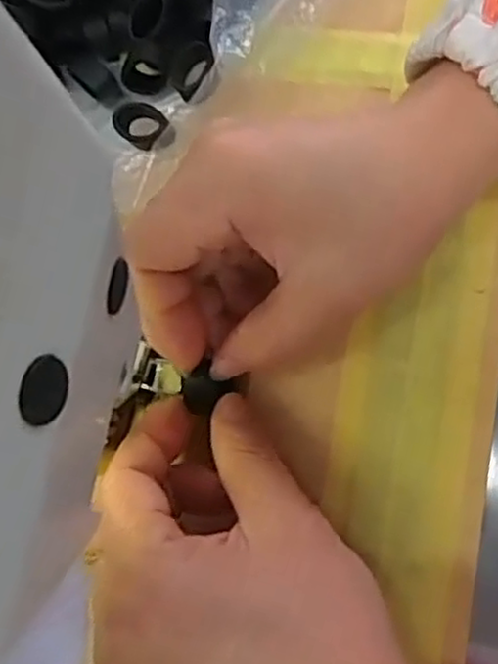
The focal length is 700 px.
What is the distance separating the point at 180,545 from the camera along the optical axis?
189 millimetres

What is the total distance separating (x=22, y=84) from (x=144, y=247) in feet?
0.336

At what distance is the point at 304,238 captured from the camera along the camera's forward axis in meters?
0.198

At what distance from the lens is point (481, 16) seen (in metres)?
0.194

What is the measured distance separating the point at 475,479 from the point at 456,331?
5.0cm

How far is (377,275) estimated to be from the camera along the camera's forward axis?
203mm

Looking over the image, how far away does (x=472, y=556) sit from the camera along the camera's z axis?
0.698ft

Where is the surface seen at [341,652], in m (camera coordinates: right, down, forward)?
(0.024, 0.081, 0.173)

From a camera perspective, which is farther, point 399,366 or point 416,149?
point 399,366

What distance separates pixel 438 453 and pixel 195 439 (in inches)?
3.16

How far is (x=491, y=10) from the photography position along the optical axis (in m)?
0.192

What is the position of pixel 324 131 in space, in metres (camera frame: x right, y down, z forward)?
(0.022, -0.057, 0.198)

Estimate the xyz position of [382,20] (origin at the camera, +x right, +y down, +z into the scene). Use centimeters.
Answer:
(5.3, -12.1, 26.7)

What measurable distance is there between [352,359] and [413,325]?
2.4cm

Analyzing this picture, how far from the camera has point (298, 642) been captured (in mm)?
173

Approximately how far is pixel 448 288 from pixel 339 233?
58 millimetres

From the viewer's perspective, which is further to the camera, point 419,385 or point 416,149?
point 419,385

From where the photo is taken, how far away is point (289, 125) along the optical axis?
0.196 m

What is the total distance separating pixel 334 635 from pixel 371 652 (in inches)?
0.44

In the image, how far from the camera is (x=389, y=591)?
215mm
